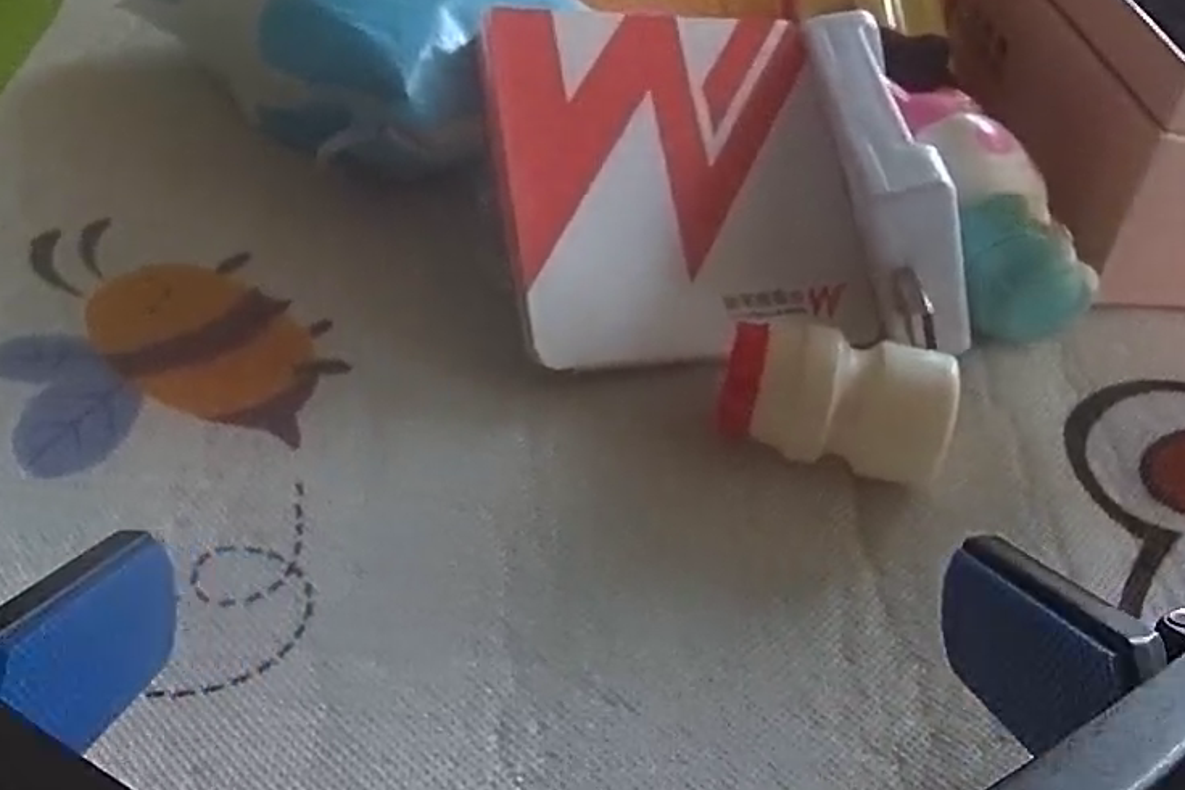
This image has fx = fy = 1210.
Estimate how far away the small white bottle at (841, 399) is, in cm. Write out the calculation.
Physical span ≈ 4.4 cm
Endpoints: (724, 372), (953, 426)
Span in the image = sqrt((953 - 724)^2 + (426 - 372)^2) = 235 px
Depth = focal length * physical span / span in the image = 1210 * 4.4 / 235 = 22.7 cm
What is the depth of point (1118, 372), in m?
0.264
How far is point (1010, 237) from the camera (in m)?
0.245
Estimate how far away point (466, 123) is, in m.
0.255
